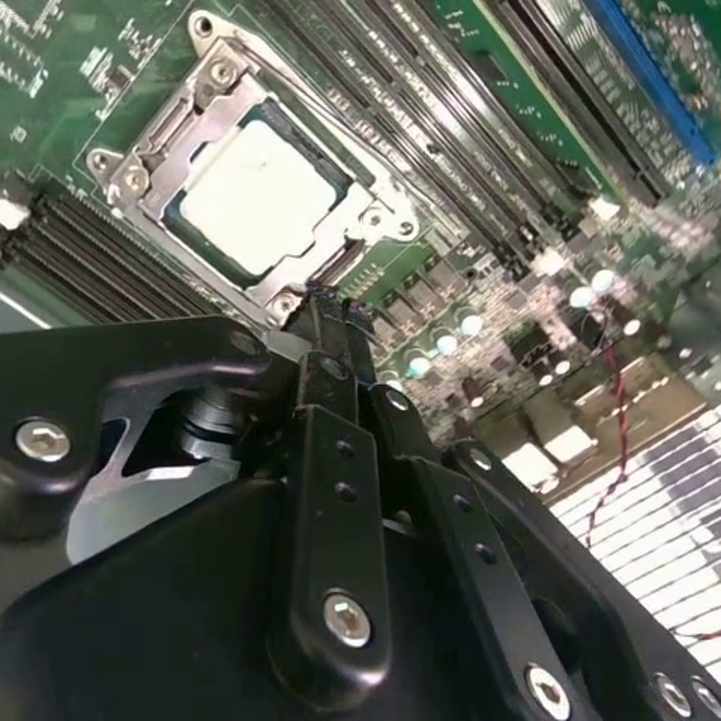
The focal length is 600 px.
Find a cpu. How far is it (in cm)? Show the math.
Position in the image: (262, 200)
Opposite edges: (214, 161), (309, 244)
Size in pixels = √((309 − 214)² + (244 − 161)²) = 126 px
Actual size ≈ 4.3 cm
Depth = focal length × actual size ÷ size in pixels = 600 × 4.3 ÷ 126 = 20.5 cm
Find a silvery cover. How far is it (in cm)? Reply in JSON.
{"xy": [152, 164], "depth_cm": 19.9}
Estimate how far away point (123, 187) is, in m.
0.20
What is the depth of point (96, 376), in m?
0.08
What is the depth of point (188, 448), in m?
0.11
